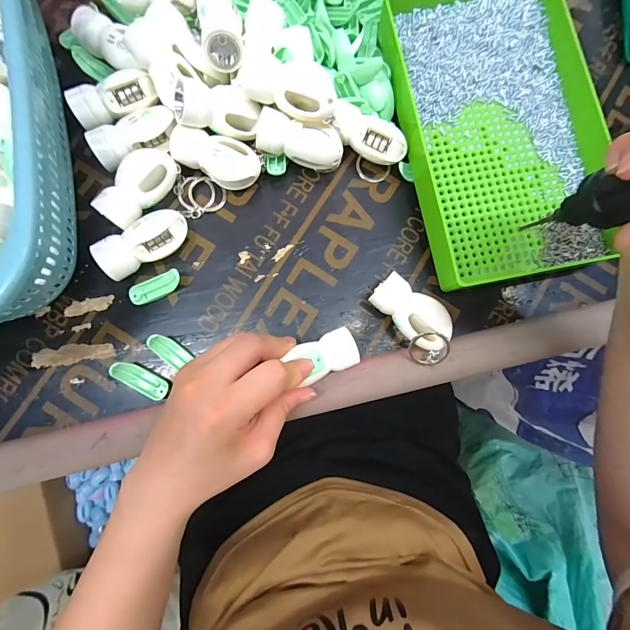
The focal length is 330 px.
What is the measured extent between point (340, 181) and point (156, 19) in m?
0.180

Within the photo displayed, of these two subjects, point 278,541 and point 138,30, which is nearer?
point 138,30

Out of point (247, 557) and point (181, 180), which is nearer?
point (181, 180)

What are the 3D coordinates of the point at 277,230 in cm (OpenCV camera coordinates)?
(-3.1, -6.9, 27.6)

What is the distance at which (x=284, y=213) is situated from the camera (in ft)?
0.913

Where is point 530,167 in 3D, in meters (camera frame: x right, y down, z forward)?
(0.182, -0.124, 0.281)

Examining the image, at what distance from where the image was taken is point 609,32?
0.315 metres

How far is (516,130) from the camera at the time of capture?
284 millimetres

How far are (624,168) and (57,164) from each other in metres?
0.337

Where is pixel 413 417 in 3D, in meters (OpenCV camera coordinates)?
(0.118, 0.122, 0.400)

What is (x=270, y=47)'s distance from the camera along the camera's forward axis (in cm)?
25.0

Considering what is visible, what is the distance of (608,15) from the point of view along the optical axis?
1.065ft

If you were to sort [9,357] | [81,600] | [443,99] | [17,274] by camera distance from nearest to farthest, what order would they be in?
1. [17,274]
2. [81,600]
3. [9,357]
4. [443,99]

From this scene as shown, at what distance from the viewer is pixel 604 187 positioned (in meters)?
0.187

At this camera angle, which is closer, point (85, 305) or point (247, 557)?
point (85, 305)

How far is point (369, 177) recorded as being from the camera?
286 millimetres

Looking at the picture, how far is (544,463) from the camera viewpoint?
67.0cm

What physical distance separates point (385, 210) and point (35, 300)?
0.266 m

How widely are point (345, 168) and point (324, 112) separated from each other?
0.168ft

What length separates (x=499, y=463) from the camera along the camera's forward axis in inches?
27.00

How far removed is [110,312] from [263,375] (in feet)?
0.498

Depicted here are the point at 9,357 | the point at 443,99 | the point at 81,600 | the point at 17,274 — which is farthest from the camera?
the point at 443,99

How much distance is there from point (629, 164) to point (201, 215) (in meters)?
0.269
